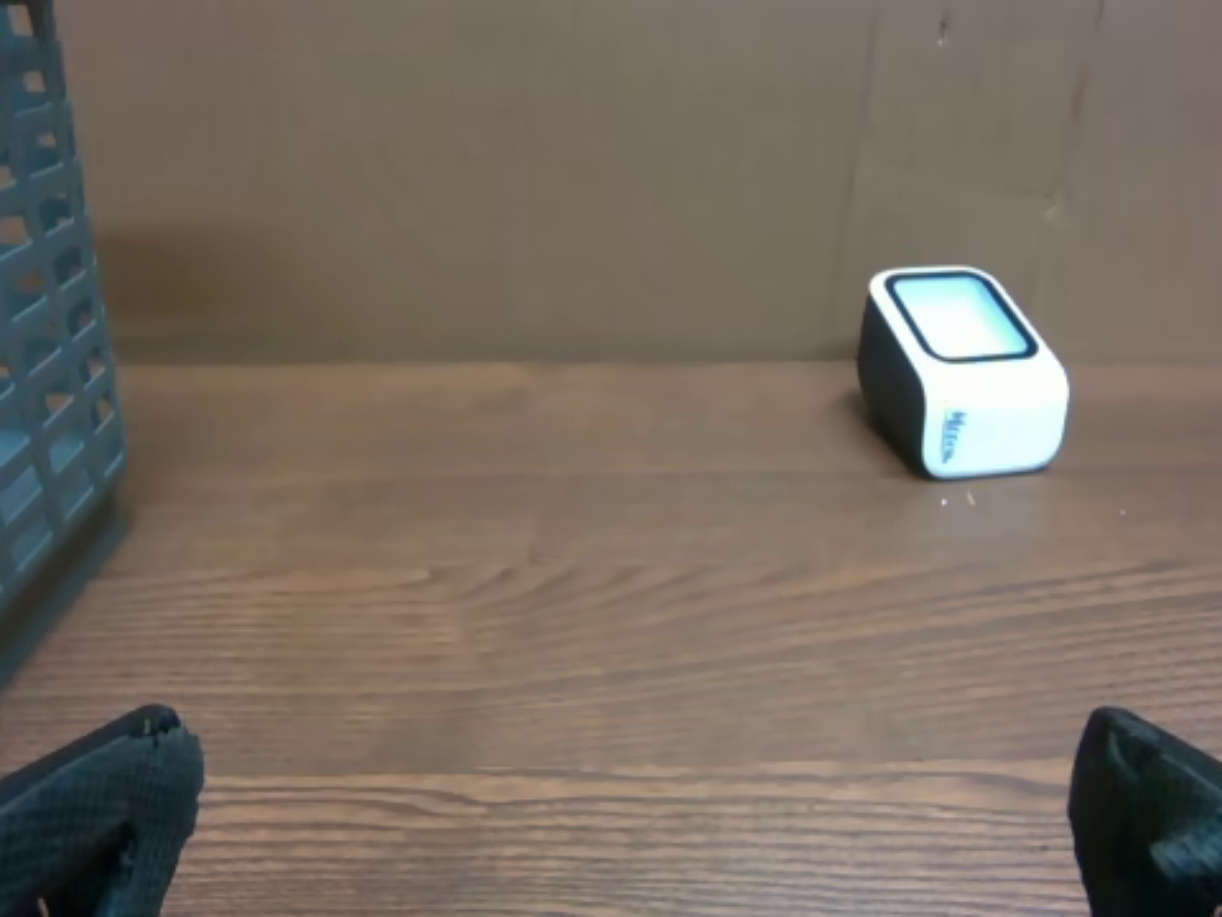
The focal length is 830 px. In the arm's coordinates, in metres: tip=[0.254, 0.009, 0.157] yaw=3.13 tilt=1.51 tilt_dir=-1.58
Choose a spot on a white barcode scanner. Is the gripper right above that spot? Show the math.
White barcode scanner: pixel (963, 380)
Spot straight below the gripper: below the image
Gap right in the image ≈ 0.191 m
Gap up in the image ≈ 0.355 m
Image right, in the arm's axes = (cos(yaw), sin(yaw)) = (cos(3.13), sin(3.13)) = (-1.000, 0.012)
Image up, in the arm's axes = (-sin(yaw), cos(yaw)) = (-0.012, -1.000)
Move = gap right × image right + gap up × image up = 0.191 × (-1.000, 0.012) + 0.355 × (-0.012, -1.000) = (-0.195, -0.353) m
Goal = tip + move = (0.254, 0.009) + (-0.195, -0.353) = (0.059, -0.344) m
Distance to move = √((-0.195)² + (-0.353)²) = 0.403 m
Lined up (within 0.02 m)? 0.403 ≥ 0.02, so no
